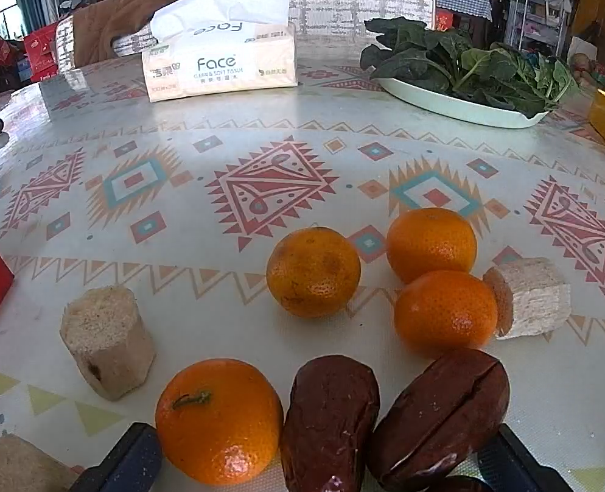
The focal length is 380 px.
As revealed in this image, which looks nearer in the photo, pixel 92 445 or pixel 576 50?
pixel 92 445

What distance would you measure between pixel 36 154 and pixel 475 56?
15.76 inches

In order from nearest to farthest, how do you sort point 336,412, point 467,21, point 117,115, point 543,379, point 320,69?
point 336,412 < point 543,379 < point 117,115 < point 320,69 < point 467,21

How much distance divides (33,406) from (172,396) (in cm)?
8.4

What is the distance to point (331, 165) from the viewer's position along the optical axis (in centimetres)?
22.0

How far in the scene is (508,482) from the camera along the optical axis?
7.1 cm

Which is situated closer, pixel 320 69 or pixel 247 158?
pixel 247 158

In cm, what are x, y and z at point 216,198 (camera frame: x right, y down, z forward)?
(-4.6, -2.7, 20.1)

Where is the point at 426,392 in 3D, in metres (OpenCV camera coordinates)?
(0.032, 0.037, 0.087)

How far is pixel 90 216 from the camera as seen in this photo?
0.657 feet

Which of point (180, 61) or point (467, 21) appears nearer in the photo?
point (180, 61)

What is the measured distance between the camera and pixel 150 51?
0.291m

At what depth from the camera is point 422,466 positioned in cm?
7.7

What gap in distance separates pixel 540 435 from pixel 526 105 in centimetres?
24.5

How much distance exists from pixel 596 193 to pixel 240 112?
280mm

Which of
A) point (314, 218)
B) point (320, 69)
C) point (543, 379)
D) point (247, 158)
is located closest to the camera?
point (543, 379)

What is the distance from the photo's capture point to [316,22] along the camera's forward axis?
0.712m

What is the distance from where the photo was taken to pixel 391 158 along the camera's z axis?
22.7cm

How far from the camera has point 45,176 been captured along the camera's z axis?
0.251 meters

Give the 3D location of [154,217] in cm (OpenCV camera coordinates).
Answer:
(-8.0, -1.8, 19.2)

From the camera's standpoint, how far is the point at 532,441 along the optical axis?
0.097m

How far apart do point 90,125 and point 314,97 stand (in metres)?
0.218

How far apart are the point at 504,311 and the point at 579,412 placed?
0.173 feet
